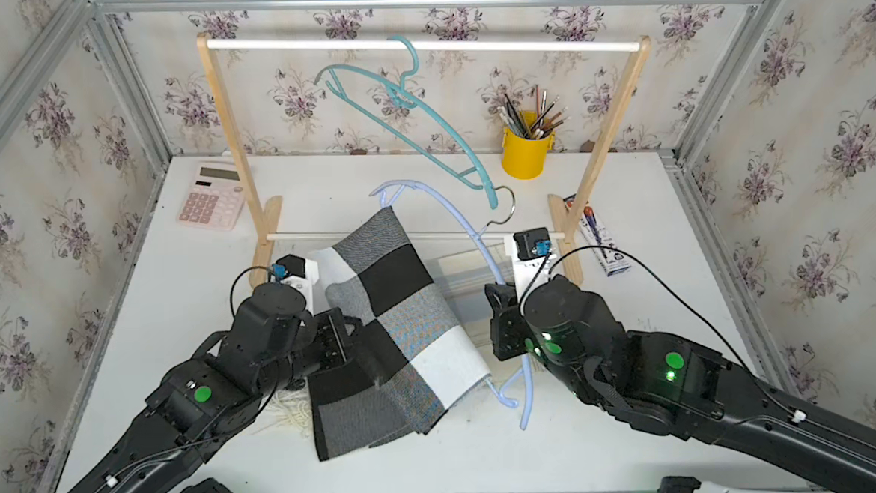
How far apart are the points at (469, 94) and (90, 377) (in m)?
0.89
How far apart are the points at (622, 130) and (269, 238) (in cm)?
81.2
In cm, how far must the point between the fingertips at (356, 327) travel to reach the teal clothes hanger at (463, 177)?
26.8
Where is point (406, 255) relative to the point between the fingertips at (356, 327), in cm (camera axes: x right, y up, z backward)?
6.9, 9.4, -4.6
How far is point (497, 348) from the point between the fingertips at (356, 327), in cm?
22.2
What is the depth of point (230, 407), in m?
0.52
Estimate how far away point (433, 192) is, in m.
0.76
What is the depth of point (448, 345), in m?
0.72
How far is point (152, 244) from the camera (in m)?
1.09
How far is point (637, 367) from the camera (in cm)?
49.3
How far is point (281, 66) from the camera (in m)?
1.11
